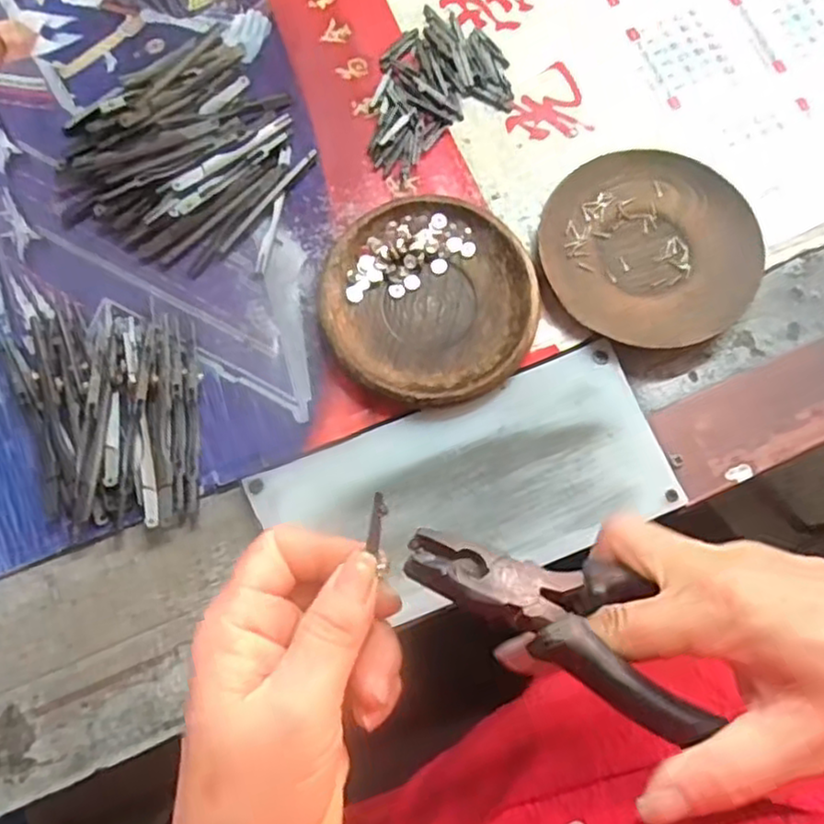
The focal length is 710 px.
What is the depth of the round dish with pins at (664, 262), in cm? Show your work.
Edge pixels: (536, 249), (765, 249)
Real span ≈ 12.4 cm
Span in the image = 765 - 536 = 229 px
Distance = focal length · real span / span in the image = 710 · 12.4 / 229 = 38.4 cm
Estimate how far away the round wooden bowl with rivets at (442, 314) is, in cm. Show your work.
Edge pixels: (317, 301), (540, 301)
Real span ≈ 11.7 cm
Span in the image = 540 - 317 = 223 px
Distance = focal length · real span / span in the image = 710 · 11.7 / 223 = 37.3 cm
